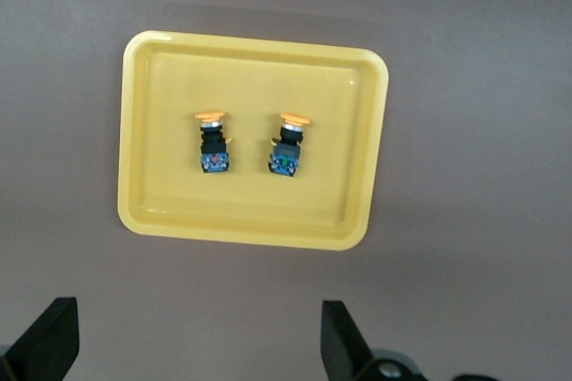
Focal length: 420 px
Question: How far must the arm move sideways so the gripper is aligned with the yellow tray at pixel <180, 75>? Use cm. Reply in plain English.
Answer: The TCP must translate sideways to align with the yellow tray at pixel <180, 75>, by 5.3 cm left.

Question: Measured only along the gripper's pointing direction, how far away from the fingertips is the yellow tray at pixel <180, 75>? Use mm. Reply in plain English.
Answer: The forward distance from the fingertips along the gripper's axis to the yellow tray at pixel <180, 75> is 400 mm.

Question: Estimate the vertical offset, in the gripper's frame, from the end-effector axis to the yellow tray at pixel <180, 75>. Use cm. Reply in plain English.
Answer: In the gripper frame, the vertical correction needed to align with the yellow tray at pixel <180, 75> is 12.6 cm up.

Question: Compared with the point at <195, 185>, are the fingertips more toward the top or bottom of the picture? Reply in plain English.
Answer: The fingertips are nearer the bottom of the picture than the point at <195, 185>.

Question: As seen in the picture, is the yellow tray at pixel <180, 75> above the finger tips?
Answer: Yes.

